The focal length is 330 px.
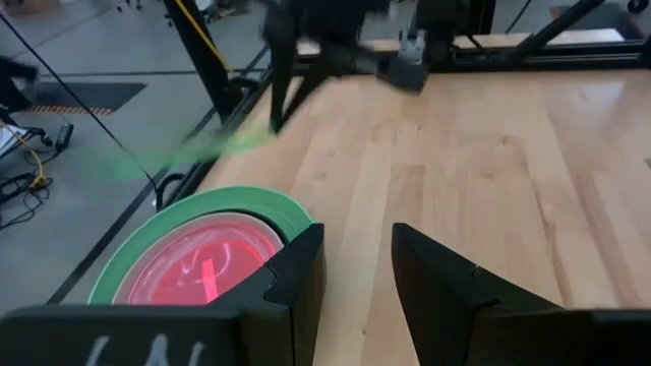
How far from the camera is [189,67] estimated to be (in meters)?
3.203

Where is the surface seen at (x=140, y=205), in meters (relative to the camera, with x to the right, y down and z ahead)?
(-1.076, 0.111, 1.879)

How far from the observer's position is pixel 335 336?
0.334 m

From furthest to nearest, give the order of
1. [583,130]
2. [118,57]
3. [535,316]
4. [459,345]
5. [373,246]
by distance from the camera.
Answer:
[118,57] > [583,130] > [373,246] > [459,345] > [535,316]

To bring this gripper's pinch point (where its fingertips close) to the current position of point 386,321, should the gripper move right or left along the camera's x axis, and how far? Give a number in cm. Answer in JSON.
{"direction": "right", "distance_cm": 4.9}

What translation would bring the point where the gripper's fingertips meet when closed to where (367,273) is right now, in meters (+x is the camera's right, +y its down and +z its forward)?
(0.035, 0.081, 0.269)

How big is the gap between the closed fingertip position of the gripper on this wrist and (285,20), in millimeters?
188

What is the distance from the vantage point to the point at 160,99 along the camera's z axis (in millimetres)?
2815

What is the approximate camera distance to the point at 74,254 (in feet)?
5.523

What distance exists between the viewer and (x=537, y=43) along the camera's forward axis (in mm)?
608

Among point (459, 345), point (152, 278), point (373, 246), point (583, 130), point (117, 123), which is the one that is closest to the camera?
point (459, 345)

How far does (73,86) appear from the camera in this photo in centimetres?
328.2

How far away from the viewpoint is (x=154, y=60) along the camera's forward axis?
3.469m

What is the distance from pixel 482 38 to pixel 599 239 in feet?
1.827

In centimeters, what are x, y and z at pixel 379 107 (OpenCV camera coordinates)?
(9.7, -14.9, 62.1)

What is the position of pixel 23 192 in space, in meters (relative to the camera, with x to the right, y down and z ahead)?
(-1.981, 0.040, 2.120)

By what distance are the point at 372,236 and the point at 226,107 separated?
5.145 feet

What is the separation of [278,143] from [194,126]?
81.30 inches

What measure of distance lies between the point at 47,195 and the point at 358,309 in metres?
2.511

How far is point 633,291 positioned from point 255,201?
413 mm

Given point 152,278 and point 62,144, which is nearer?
point 152,278

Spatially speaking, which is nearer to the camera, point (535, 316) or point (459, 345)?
point (535, 316)

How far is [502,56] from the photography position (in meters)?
0.640

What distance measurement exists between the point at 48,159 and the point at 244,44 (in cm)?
205.6

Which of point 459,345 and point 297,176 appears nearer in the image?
point 459,345

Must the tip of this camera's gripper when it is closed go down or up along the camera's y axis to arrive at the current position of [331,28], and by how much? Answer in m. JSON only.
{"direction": "up", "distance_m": 0.135}

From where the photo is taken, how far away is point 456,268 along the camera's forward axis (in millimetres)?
72
